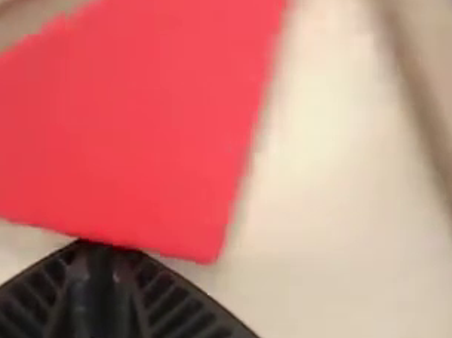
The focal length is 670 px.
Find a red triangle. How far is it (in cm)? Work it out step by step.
Position in the image: (94, 129)
Opposite edges: (62, 16), (209, 260)
Span in pixels = sqrt((209 - 62)**2 + (260 - 16)**2) = 285 px
True span ~ 5.1 cm
Depth = focal length * true span / span in pixels = 670 * 5.1 / 285 = 12.0 cm
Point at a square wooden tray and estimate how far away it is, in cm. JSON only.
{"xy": [434, 65], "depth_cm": 12.2}
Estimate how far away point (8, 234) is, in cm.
12.4
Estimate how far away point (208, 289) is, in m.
0.130
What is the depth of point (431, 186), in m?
0.131
